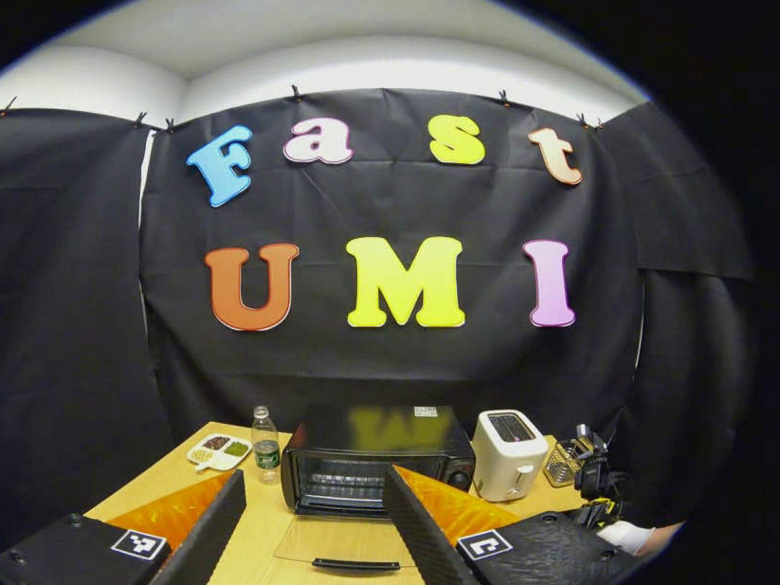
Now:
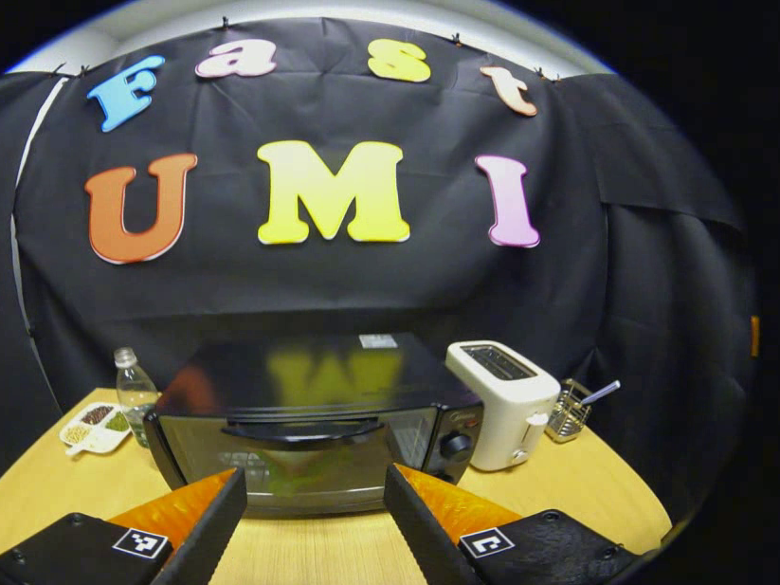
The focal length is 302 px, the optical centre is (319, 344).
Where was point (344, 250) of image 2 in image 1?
[413, 333]
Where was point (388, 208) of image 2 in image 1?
[448, 298]
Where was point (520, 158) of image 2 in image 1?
[563, 238]
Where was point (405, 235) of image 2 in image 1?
[461, 322]
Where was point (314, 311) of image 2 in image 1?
[388, 379]
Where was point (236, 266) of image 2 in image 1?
[329, 341]
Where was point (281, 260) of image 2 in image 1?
[364, 339]
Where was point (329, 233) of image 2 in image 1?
[402, 320]
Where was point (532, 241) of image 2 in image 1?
[567, 320]
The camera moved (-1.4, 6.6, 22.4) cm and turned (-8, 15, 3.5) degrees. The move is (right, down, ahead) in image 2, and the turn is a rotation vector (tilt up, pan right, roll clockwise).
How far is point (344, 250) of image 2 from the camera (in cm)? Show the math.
Match in image 1: (413, 333)
Lens distortion: too large to triangulate
Depth by eye ~ 61.2 cm
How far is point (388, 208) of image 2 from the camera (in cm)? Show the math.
Match in image 1: (448, 298)
Lens distortion: too large to triangulate
Depth by eye ~ 60.2 cm
